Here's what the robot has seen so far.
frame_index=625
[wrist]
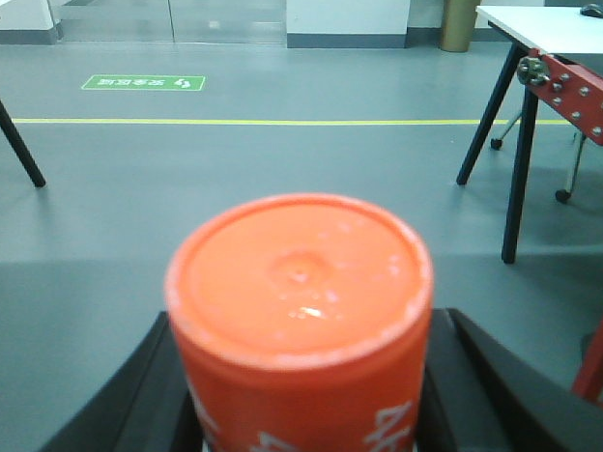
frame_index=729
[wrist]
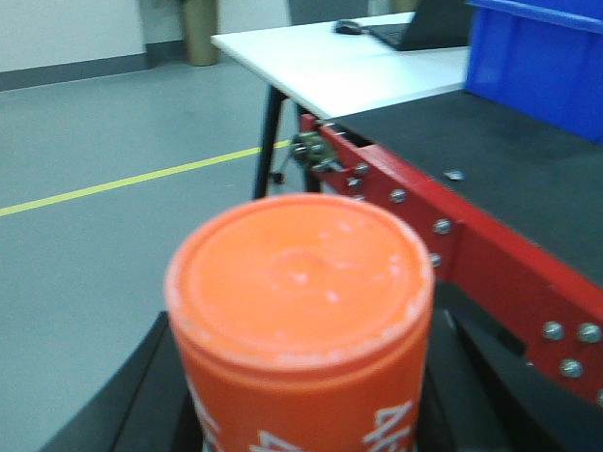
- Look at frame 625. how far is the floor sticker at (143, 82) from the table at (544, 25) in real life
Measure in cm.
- 247 centimetres
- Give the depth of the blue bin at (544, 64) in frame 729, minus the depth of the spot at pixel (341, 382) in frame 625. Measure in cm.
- 71 centimetres
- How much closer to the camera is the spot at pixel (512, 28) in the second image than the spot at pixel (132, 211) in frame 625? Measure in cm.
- 111 centimetres
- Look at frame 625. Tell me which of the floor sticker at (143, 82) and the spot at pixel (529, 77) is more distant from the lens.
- The floor sticker at (143, 82)
